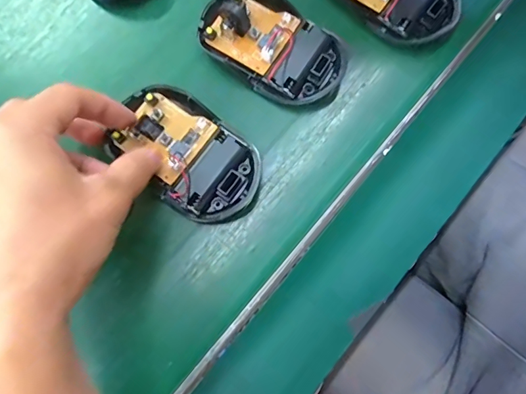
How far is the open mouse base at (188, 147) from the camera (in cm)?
25.7
